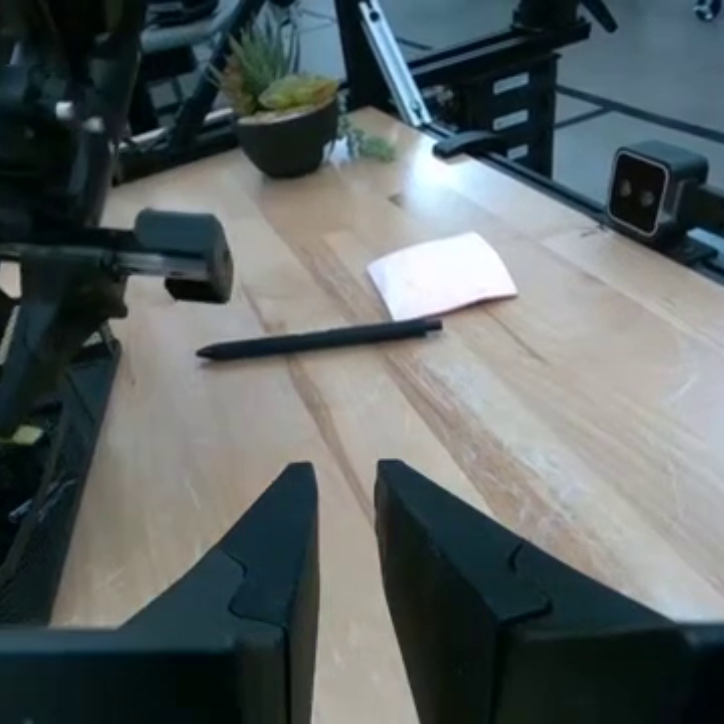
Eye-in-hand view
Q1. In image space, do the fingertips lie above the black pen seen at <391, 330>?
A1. no

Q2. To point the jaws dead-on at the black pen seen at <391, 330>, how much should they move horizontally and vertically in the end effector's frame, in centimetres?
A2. right: 5 centimetres and down: 5 centimetres

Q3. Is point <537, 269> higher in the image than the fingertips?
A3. yes

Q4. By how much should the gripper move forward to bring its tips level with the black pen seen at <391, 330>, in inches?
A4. about 10 inches

